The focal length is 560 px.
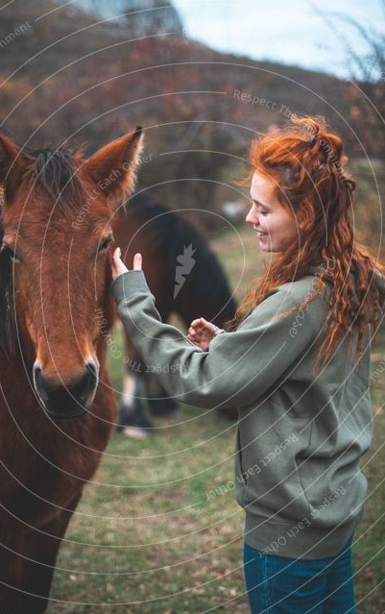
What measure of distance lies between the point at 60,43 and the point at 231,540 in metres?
19.8

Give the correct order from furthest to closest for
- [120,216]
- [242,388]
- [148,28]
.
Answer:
[148,28] → [120,216] → [242,388]

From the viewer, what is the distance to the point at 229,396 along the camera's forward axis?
2.17m

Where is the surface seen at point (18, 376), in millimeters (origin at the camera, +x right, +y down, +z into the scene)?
(-954, 379, 3049)

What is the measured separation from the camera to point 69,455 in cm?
315

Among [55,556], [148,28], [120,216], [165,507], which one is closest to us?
[55,556]

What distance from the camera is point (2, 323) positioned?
3000mm

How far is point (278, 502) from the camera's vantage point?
7.50ft

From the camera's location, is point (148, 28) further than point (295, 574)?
Yes

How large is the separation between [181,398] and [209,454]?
5.16 m

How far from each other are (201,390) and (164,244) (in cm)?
523

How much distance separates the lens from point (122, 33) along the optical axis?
17.3 meters

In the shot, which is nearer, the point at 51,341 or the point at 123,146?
the point at 51,341

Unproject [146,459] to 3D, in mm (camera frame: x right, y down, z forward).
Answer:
(-597, 1974, 7234)

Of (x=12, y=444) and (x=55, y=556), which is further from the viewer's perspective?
(x=55, y=556)

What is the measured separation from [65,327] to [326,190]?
1.25 m

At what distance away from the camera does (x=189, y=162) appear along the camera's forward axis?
595 inches

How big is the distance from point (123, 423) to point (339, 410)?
20.0 ft

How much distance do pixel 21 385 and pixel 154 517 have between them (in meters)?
3.52

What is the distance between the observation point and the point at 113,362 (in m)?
10.6

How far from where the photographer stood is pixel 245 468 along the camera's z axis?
236 cm

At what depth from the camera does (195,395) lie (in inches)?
87.1

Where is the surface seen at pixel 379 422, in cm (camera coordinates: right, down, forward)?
(242, 149, 728)
